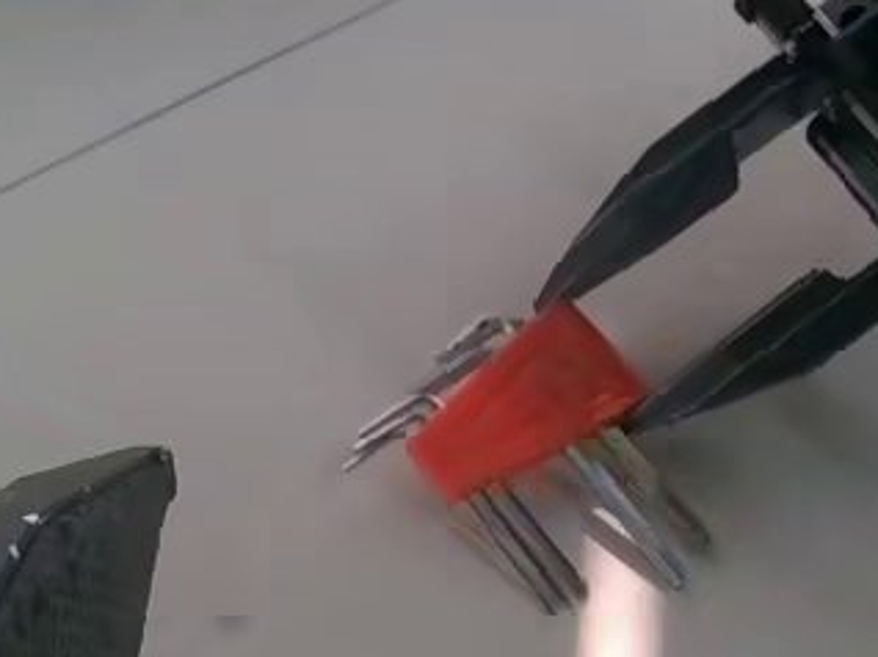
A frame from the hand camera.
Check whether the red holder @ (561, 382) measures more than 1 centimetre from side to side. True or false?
true
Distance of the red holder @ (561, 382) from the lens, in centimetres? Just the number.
23
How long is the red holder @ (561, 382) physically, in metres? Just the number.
0.05
